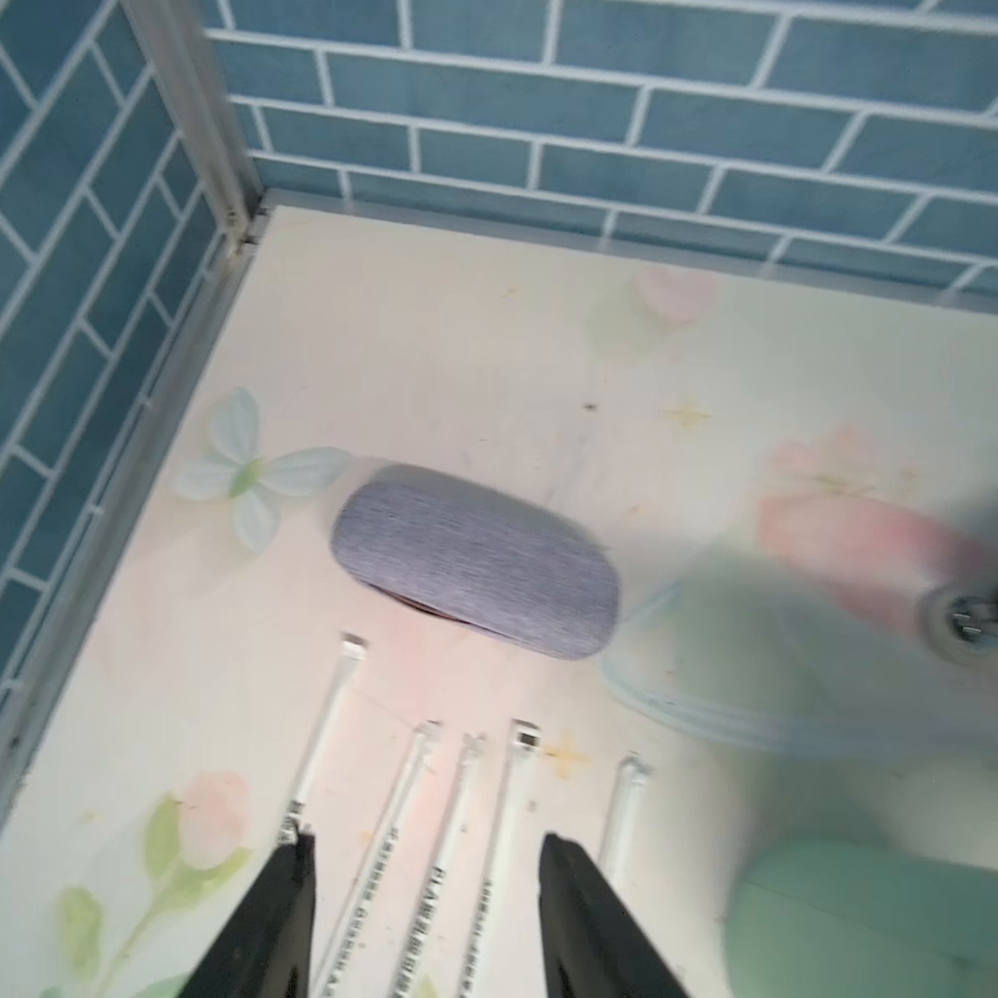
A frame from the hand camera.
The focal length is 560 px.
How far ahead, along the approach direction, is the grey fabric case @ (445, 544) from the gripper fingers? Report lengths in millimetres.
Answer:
208 mm along the approach axis.
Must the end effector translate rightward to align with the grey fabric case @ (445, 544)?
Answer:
yes
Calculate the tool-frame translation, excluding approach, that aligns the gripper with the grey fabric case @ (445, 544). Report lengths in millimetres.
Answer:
Move the gripper 12 mm right and 58 mm down.
